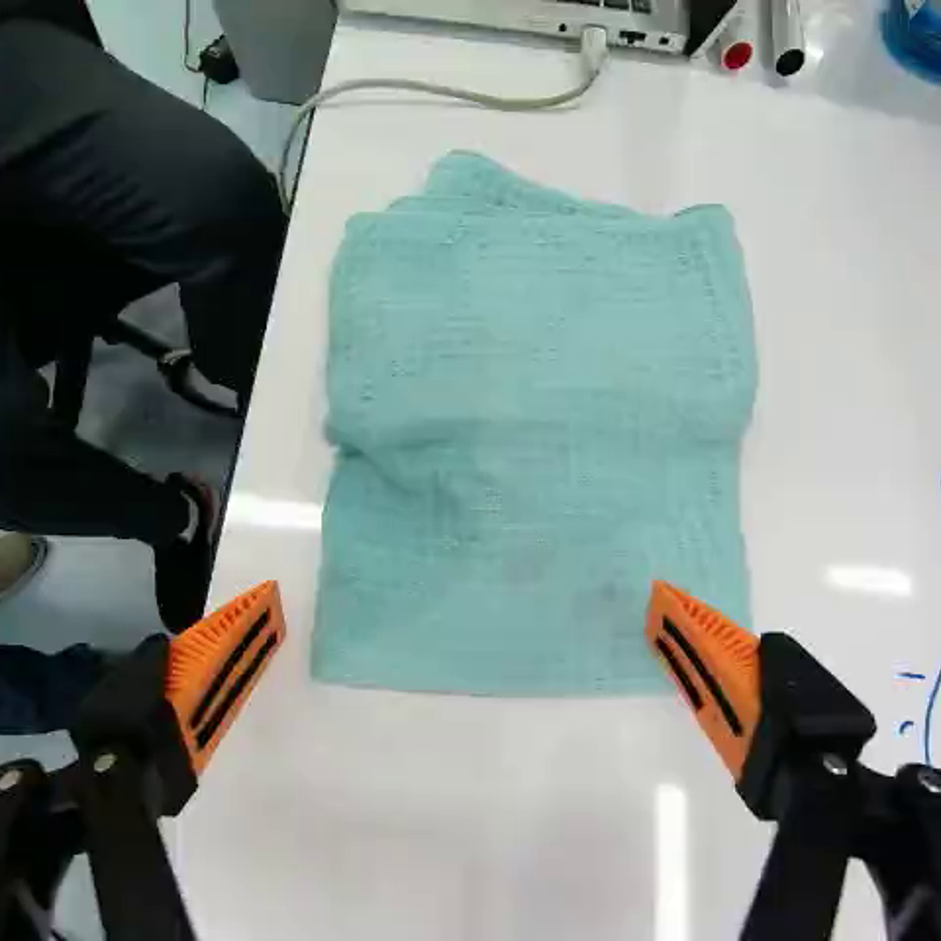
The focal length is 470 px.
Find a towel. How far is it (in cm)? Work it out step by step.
Pixel: (538, 393)
Opposite edges: (325, 416), (744, 436)
Size in pixels = √((744 − 325)² + (436 − 416)²) = 419 px
Actual size ≈ 17.9 cm
Distance from the camera = focal length × actual size / size in pixels = 470 × 17.9 / 419 = 20.1 cm
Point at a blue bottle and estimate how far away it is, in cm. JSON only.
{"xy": [940, 30], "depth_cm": 28.7}
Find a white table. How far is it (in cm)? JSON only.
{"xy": [910, 375], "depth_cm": 23.9}
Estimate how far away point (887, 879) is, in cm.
9.9
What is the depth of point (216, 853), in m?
0.162
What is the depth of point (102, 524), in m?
0.618
